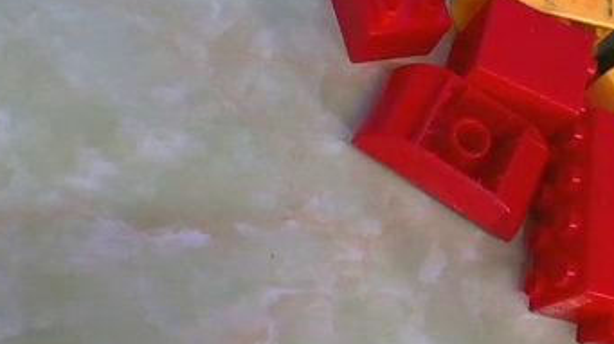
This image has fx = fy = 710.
If this photo were flipped left to right, which half would the red plastic brick @ column 461, row 146 appear in, right or left?
=> Left.
Is the horizontal gap from the red plastic brick @ column 461, row 146 to the right edge bigger than half the image width?
=> No.
